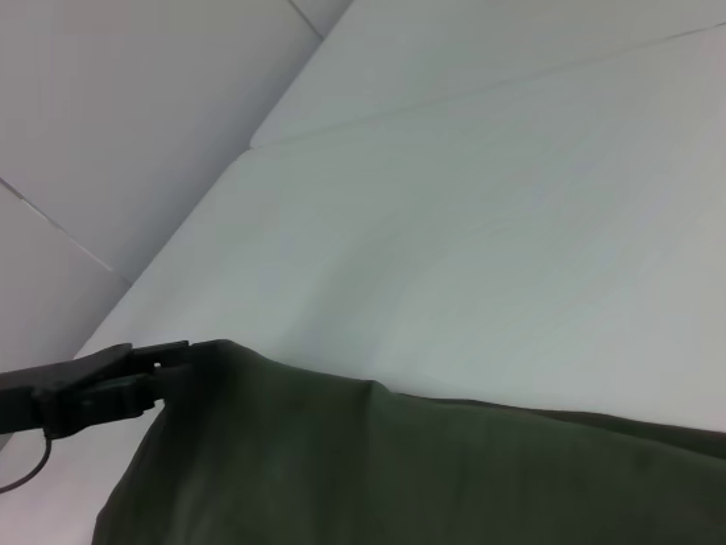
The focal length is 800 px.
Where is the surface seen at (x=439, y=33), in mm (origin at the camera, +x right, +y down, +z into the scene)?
(70, -217, 729)

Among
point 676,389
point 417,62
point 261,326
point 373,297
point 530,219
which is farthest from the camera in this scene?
point 417,62

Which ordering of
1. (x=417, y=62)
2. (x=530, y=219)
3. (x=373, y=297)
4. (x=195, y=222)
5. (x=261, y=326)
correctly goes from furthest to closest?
(x=195, y=222) → (x=417, y=62) → (x=261, y=326) → (x=373, y=297) → (x=530, y=219)

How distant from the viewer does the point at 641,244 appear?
1.208ft

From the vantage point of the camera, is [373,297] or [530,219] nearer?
[530,219]

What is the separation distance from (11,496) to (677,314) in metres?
0.593

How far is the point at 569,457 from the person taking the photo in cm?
29.9

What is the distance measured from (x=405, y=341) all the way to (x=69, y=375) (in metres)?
0.199

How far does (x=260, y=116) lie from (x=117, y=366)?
0.556 metres

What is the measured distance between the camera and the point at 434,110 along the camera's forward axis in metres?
0.627

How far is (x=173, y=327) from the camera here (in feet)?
2.306

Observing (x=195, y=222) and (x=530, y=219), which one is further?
(x=195, y=222)

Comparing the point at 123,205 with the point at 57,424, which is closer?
the point at 57,424

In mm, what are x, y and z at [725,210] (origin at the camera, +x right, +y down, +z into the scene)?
(157, -27, 347)

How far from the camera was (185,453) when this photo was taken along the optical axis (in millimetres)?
457

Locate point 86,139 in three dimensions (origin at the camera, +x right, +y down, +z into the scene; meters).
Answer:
(-0.304, -0.146, 0.887)

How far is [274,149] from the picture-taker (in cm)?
84.5

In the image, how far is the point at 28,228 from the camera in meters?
0.864

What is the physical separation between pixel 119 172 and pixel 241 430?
53.7 cm

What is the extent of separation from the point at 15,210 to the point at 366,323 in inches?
20.95

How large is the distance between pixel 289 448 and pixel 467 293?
0.414 ft

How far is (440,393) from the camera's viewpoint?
15.61 inches

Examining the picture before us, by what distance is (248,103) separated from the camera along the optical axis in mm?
982
